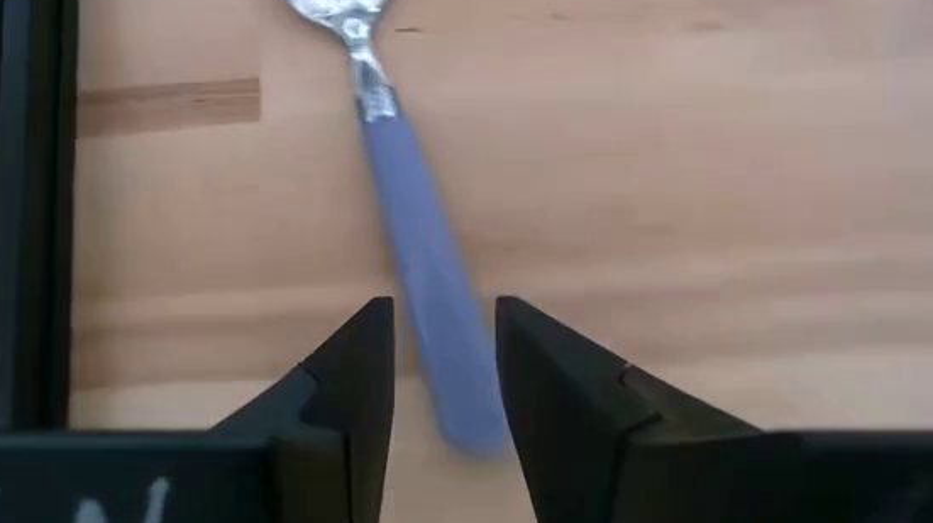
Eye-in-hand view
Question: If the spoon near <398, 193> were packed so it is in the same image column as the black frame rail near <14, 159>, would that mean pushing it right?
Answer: no

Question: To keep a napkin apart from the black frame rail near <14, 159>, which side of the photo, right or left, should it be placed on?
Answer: right

